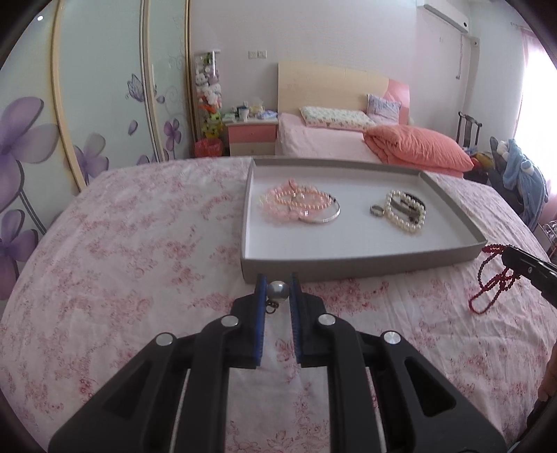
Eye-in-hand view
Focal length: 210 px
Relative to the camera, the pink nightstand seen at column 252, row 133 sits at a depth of 1801 mm.
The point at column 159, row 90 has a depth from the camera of 1155 mm.
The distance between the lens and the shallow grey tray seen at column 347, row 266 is 182 mm.
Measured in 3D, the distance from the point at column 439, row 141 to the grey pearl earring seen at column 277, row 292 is 1497 mm.
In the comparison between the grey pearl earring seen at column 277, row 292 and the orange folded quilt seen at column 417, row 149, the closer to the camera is the grey pearl earring.
